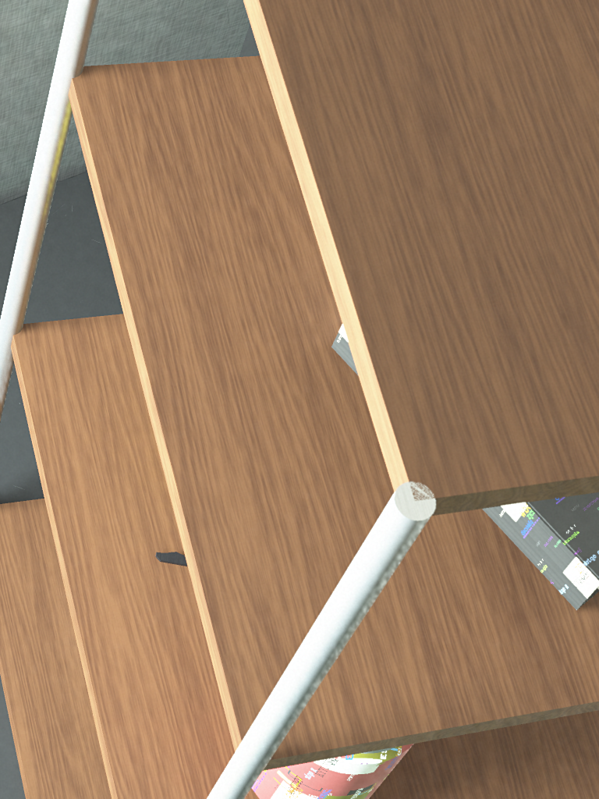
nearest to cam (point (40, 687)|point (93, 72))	Point (93, 72)
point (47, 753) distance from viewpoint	53.9 inches
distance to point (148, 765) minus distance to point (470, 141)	15.2 inches
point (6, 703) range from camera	54.8 inches
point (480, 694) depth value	35.7 inches
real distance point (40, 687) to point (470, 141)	29.8 inches
